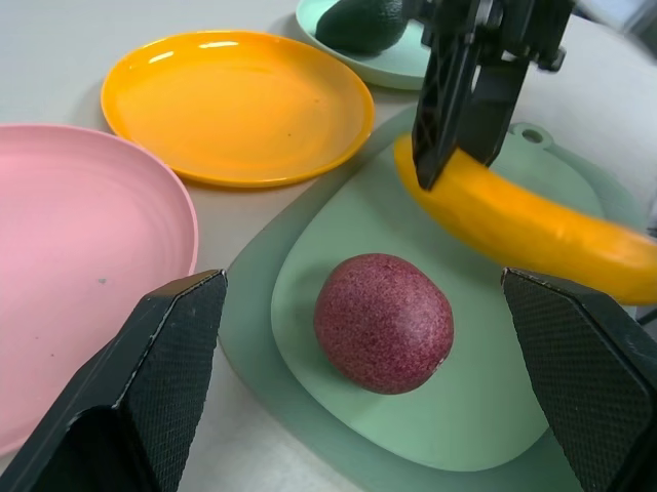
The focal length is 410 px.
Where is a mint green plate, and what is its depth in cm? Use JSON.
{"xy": [373, 69], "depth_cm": 34.3}
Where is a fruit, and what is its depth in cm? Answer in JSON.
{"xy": [384, 325], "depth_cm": 15.2}
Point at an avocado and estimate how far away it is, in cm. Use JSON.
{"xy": [356, 26], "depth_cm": 36.5}
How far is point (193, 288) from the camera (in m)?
0.082
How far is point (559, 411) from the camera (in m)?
0.077
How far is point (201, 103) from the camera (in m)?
0.308
